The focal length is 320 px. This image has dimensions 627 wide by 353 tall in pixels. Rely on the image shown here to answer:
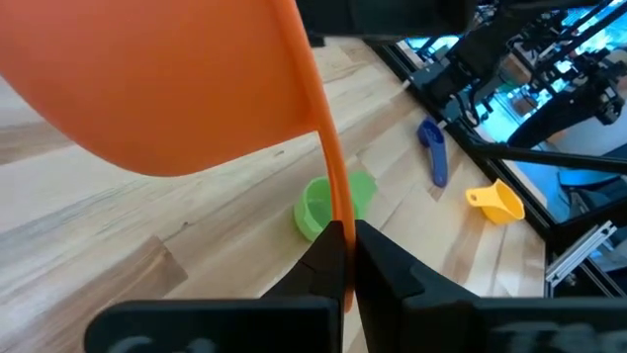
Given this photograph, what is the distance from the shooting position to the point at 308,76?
0.077 m

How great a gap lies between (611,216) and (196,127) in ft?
2.439

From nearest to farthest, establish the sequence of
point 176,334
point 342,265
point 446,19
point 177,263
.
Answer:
point 176,334, point 342,265, point 446,19, point 177,263

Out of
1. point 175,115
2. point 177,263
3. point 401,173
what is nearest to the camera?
point 175,115

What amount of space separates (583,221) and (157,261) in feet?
2.353

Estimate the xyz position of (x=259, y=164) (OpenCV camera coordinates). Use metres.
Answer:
(-0.057, -0.013, 0.342)

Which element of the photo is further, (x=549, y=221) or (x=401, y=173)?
(x=549, y=221)

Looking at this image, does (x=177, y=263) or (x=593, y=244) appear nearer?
(x=177, y=263)

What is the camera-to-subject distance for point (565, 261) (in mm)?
557

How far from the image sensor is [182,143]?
10.2 centimetres

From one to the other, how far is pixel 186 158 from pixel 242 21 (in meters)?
0.050

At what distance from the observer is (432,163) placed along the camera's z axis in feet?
1.775

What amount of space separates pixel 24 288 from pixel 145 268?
0.064 meters

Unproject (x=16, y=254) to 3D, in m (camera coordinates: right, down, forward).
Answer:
(-0.178, 0.047, 0.191)

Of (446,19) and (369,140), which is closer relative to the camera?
(446,19)

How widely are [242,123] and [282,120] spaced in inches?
0.47

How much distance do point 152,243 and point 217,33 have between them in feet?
0.673

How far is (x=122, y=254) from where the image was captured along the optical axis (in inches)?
8.78

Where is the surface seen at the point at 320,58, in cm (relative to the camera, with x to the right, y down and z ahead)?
(1.2, -19.8, 54.1)

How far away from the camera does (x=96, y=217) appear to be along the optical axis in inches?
8.94

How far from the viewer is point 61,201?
220 mm

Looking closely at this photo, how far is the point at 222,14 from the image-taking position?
0.249 ft

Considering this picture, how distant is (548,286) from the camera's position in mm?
522
